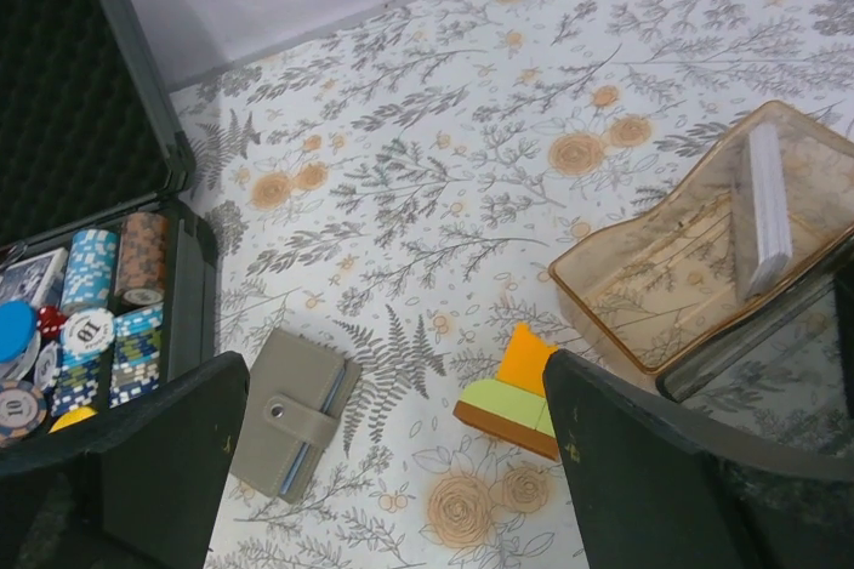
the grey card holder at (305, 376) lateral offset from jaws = Left by 6.4 centimetres.
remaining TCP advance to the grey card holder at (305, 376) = 11.1 centimetres.
